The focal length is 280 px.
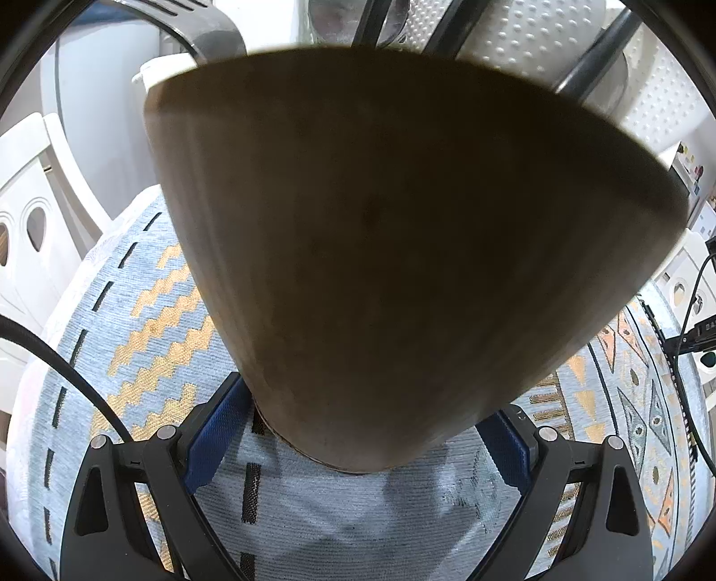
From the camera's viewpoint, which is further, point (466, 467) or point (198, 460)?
point (466, 467)

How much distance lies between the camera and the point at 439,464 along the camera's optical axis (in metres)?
0.100

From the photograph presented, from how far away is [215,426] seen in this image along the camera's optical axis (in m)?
0.072

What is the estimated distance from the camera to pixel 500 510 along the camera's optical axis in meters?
0.084

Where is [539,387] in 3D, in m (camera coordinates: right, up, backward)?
(0.108, -0.052, -0.129)

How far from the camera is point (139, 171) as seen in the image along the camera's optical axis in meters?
0.645

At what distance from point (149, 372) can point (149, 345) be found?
0.054 feet

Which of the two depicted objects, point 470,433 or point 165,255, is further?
point 165,255

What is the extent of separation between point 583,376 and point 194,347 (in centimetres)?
24.3

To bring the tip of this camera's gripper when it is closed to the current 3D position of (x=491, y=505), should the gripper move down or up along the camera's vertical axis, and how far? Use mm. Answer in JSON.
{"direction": "down", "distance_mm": 59}

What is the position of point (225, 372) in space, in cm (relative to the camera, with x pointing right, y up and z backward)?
(-6.1, -3.4, -11.6)

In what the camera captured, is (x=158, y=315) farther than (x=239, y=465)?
Yes

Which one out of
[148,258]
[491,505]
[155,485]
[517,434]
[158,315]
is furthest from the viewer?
[148,258]

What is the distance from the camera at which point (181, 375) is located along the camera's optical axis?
0.361 feet

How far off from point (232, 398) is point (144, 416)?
0.188ft

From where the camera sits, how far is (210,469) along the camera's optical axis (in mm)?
63

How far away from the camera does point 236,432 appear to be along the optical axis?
98mm

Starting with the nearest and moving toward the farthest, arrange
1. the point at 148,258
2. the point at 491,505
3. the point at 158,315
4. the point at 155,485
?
the point at 155,485 → the point at 491,505 → the point at 158,315 → the point at 148,258

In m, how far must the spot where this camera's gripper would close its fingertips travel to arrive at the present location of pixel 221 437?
0.072

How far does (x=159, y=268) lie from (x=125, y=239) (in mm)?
59

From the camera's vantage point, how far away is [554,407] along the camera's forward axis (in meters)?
0.120

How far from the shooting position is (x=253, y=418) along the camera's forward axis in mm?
103

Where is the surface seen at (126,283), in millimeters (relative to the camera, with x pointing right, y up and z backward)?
(-152, 11, -136)

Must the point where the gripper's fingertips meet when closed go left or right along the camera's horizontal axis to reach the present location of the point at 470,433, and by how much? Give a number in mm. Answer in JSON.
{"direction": "right", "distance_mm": 55}

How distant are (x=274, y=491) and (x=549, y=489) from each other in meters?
0.095

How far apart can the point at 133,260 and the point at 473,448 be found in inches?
9.40

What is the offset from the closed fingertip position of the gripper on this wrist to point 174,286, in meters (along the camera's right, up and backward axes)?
(-0.111, 0.042, -0.012)
